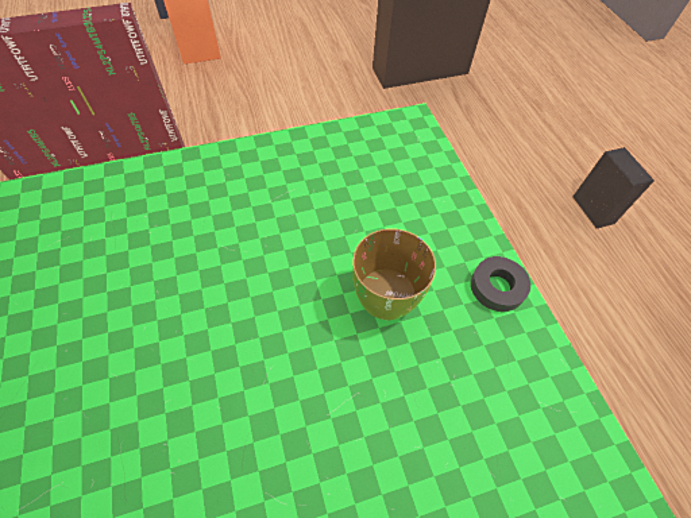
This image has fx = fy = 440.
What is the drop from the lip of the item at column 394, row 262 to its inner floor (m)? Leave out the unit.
0.073

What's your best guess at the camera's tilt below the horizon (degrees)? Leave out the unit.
58

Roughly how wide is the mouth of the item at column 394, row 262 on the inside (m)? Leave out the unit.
0.089

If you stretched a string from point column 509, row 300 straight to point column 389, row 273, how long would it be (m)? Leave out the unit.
0.150

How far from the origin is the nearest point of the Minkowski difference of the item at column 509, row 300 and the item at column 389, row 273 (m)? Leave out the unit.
0.069

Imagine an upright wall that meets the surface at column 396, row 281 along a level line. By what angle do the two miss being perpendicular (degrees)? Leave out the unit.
1

